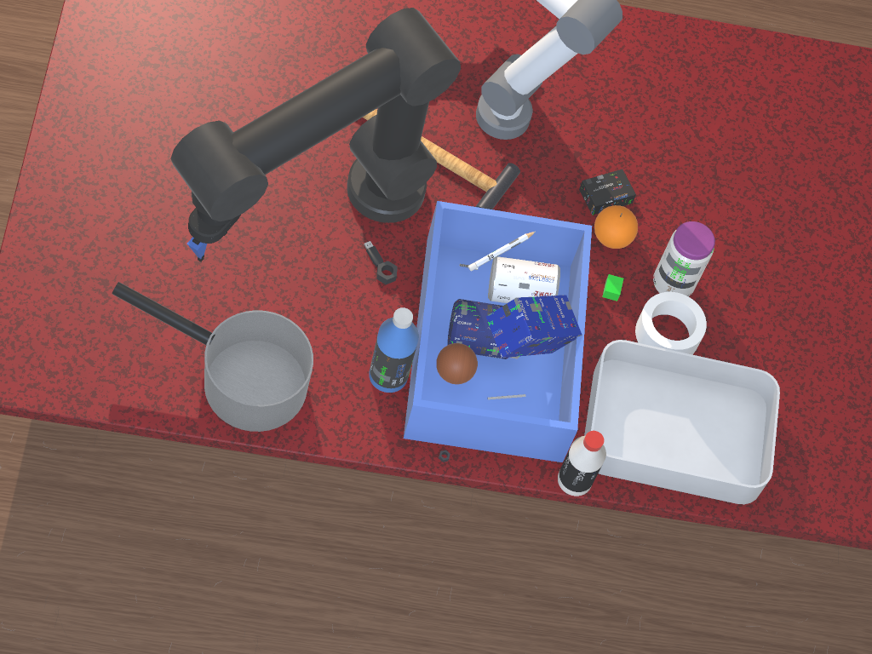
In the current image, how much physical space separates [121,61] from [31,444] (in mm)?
771

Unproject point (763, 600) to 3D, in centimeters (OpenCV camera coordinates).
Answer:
(62.8, 52.5, 370.8)

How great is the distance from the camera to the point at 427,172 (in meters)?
3.221

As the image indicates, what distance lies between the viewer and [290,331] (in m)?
3.085

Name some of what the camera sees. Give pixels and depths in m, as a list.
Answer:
- plug (373,254): 3.246 m
- jar (685,259): 3.180 m

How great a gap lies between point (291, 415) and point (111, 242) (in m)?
0.434

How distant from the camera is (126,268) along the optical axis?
3.178 meters

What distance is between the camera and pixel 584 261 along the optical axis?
124.56 inches

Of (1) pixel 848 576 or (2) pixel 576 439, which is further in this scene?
(1) pixel 848 576

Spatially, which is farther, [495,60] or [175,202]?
[495,60]

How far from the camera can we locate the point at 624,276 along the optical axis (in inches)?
130.06

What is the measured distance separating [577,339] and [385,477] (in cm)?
75.9

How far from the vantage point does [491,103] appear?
3345mm

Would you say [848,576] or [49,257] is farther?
[848,576]

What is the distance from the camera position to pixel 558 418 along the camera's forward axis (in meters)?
3.151

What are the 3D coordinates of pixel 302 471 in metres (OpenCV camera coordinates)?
(-0.255, 0.276, 3.706)

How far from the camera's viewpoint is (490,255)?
124.74 inches

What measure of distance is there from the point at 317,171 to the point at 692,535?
106.4 cm
